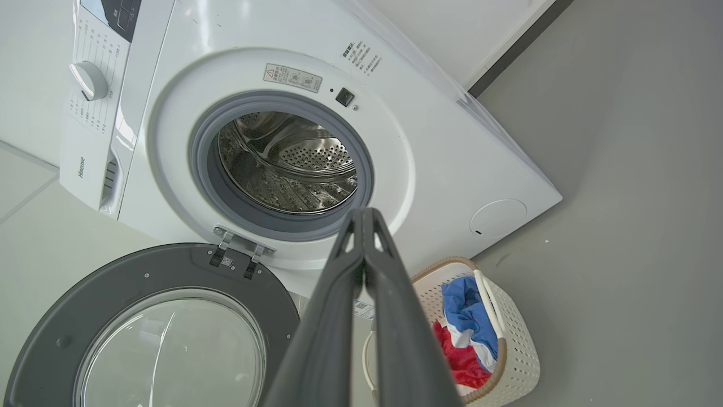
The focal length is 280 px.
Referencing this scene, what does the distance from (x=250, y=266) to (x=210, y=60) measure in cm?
42.2

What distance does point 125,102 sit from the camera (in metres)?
0.425

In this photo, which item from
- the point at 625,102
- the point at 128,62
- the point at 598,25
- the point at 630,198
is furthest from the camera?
the point at 598,25

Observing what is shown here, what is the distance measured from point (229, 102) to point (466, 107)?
36.7cm

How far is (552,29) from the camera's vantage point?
32.70 inches

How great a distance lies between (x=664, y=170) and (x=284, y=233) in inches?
28.65

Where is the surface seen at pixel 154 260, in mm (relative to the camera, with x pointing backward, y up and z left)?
(-524, -114, 388)

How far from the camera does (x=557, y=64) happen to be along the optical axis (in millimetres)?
754

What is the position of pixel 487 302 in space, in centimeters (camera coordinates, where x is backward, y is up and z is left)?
(-43.3, -15.8, -20.3)

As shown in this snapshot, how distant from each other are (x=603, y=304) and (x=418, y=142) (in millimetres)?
402

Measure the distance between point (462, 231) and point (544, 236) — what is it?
0.549 feet

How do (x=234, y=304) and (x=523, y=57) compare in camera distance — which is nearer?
(x=234, y=304)

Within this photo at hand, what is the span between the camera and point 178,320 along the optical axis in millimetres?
503

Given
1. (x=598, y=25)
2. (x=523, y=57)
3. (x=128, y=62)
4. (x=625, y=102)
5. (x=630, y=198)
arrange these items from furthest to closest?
(x=523, y=57) → (x=598, y=25) → (x=625, y=102) → (x=630, y=198) → (x=128, y=62)

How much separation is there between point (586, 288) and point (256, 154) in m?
0.908

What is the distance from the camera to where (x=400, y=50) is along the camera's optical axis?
0.367m

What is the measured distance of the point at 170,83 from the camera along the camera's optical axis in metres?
0.404

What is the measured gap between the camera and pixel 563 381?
432 mm

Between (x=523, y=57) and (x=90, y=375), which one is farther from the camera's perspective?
(x=523, y=57)

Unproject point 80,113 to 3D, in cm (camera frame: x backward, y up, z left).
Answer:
(-44.5, 14.6, 46.1)

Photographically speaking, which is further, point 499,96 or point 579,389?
point 499,96

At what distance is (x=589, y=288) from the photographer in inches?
18.25

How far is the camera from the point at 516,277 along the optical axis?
0.581 meters
